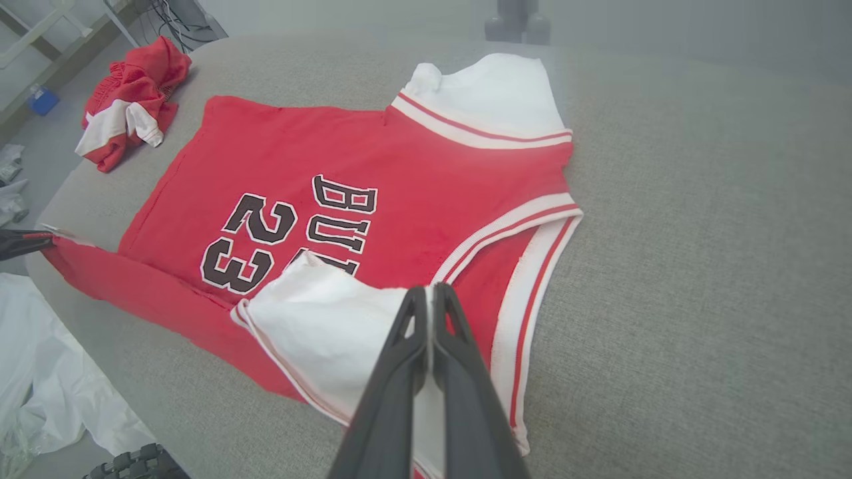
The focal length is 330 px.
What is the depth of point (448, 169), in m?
0.246
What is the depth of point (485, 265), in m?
0.209
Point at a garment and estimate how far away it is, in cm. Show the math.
Location: (128, 117)
Edge pixels: (99, 84), (168, 125)
Span in the image = √((168 − 99)² + (125 − 84)²) = 80 px
Physical span ≈ 10.1 cm
Depth = focal length × physical span ÷ span in the image = 330 × 10.1 ÷ 80 = 41.7 cm
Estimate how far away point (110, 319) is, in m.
0.307
